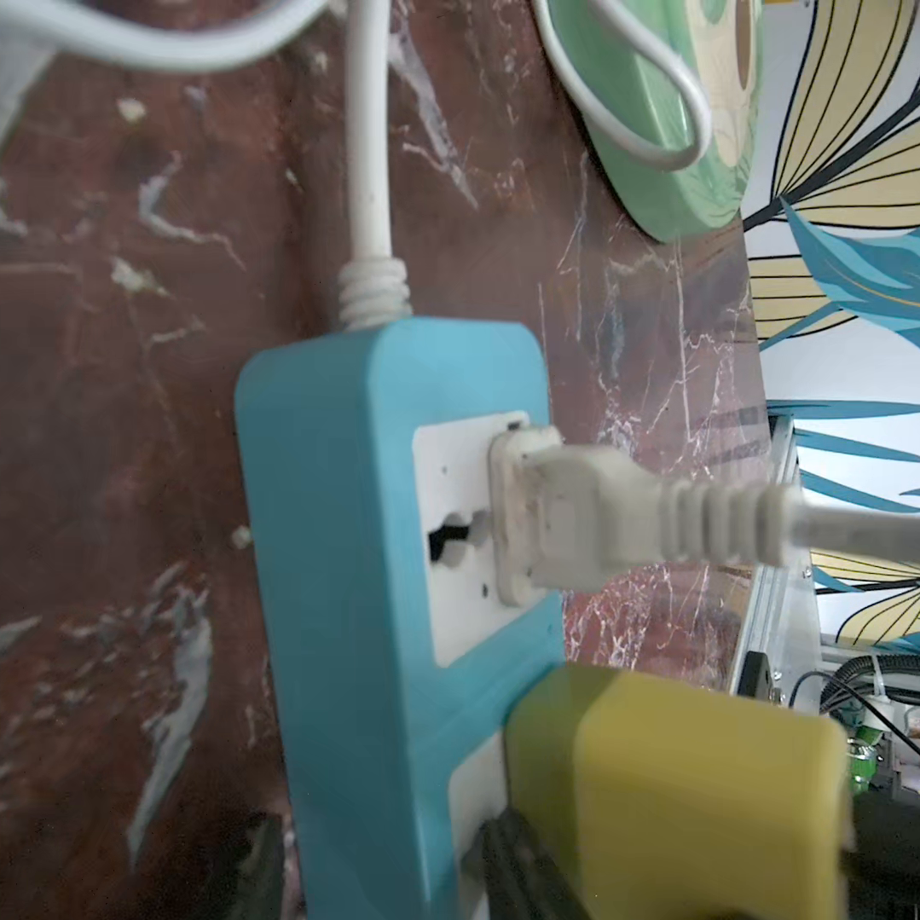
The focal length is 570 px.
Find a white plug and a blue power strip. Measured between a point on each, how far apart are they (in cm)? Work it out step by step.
White plug: at (590, 517), depth: about 8.8 cm
Blue power strip: at (385, 719), depth: about 8.3 cm
Gap across the image: about 4.2 cm
Depth gap = 8.8 - 8.3 = 0.5 cm
Total distance = sqrt(gap across the image^2 + depth gap^2) = sqrt(4.2^2 + 0.5^2) = 4.2 cm
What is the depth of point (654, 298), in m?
0.238
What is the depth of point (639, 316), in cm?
22.7
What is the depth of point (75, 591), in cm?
7.7
